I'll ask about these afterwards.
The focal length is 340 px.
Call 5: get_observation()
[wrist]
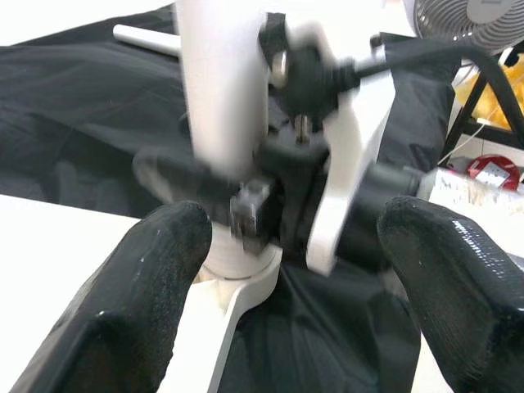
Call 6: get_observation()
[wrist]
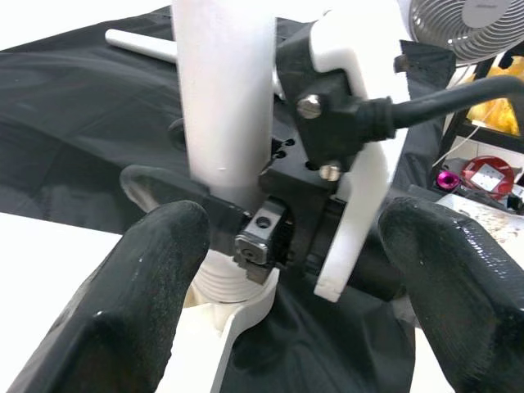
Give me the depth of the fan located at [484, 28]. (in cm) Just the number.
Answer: 67.2
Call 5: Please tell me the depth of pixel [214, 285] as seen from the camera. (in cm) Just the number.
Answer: 19.4
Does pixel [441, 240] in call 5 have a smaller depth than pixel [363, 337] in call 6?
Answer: yes
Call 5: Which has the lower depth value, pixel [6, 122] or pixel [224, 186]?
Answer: pixel [224, 186]
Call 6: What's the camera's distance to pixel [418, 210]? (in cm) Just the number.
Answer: 8.1
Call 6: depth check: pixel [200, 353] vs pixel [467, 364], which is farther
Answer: pixel [200, 353]
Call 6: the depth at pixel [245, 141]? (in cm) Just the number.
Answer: 12.2
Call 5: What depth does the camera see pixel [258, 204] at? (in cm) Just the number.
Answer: 12.5
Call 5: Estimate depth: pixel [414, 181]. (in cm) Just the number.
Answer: 12.4
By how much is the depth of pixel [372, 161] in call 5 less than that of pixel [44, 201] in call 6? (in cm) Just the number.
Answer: 12.6
